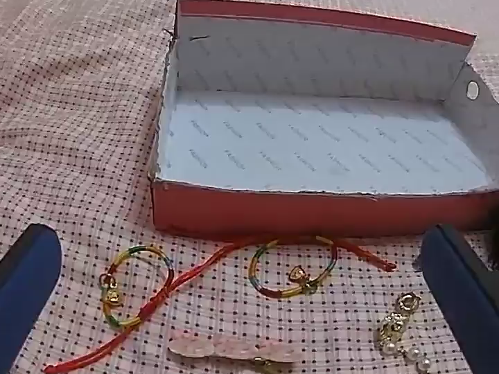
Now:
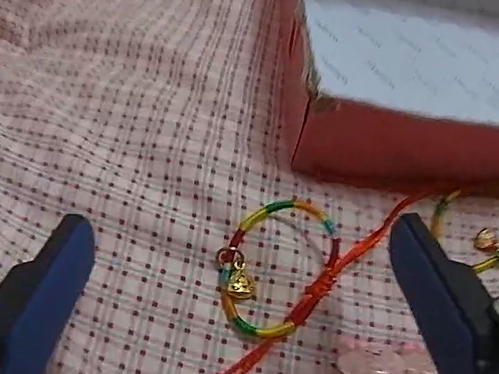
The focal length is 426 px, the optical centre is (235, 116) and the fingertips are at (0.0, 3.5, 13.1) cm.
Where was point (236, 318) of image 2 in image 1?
[110, 317]
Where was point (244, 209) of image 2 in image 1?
[117, 252]
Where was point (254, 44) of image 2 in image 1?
[142, 143]
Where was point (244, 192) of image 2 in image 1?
[119, 242]
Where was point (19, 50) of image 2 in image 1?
out of view
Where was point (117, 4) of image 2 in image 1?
[51, 114]
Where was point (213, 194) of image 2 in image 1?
[99, 242]
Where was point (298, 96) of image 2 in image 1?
[150, 182]
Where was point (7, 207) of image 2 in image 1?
out of view
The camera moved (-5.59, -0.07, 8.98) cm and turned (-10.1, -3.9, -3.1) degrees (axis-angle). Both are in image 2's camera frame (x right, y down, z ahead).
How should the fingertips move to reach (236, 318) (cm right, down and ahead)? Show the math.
Same point in image 1: (110, 317)
Lens distortion: too large to triangulate
Depth ≈ 12.4 cm
Right of the camera ≈ 0.1 cm
Down from the camera ≈ 6.4 cm
From the fingertips = (right, down, depth) - fingertips = (0.1, 6.4, 12.4) - (0.0, 3.5, 13.1) = (0.1, 2.9, -0.7) cm
Would the fingertips close on that exact spot? no
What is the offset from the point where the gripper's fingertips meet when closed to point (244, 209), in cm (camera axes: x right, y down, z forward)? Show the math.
Same point in image 1: (117, 252)
Lens distortion: too large to triangulate
Depth ≈ 14.9 cm
Right of the camera = (x - centre x) × depth / focal length = (244 - 235) × 14.9 / 426 = 0.3 cm
Down from the camera = (y - centre y) × depth / focal length = (209 - 116) × 14.9 / 426 = 3.3 cm
From the fingertips = (right, down, depth) - fingertips = (0.3, 3.3, 14.9) - (0.0, 3.5, 13.1) = (0.3, -0.2, 1.8) cm
Would the fingertips close on that exact spot? no
